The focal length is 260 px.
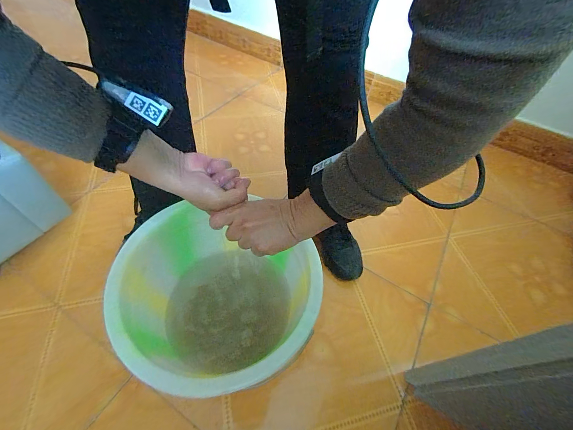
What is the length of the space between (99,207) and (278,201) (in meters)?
0.672

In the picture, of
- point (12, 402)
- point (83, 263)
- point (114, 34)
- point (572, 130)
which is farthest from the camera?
point (572, 130)

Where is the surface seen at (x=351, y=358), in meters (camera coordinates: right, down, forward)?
(0.147, 0.324, 0.594)

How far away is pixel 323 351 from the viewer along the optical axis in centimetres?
60.1

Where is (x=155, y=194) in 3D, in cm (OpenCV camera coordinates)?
(-30.6, -4.7, 61.3)

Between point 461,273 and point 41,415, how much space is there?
1013 millimetres

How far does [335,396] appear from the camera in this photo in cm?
54.6

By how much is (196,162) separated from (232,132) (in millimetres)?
708

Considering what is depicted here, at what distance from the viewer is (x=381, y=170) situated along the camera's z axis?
243mm

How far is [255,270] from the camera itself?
0.572 meters

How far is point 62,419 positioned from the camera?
0.499 meters

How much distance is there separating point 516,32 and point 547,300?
921 millimetres

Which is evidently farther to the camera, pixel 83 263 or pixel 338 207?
pixel 83 263

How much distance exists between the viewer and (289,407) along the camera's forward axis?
540 mm

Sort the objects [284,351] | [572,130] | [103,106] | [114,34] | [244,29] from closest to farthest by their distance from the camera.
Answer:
[103,106] < [284,351] < [114,34] < [572,130] < [244,29]

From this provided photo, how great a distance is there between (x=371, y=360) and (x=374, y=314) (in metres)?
0.105

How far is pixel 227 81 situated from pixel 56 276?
1.171m

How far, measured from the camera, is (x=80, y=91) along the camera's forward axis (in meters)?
0.263

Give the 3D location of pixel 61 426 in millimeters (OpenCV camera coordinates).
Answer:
(-422, 397, 494)

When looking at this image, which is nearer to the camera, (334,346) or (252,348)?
(252,348)

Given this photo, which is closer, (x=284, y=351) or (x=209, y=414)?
(x=284, y=351)

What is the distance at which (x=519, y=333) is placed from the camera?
642 mm

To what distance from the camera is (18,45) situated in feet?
0.741
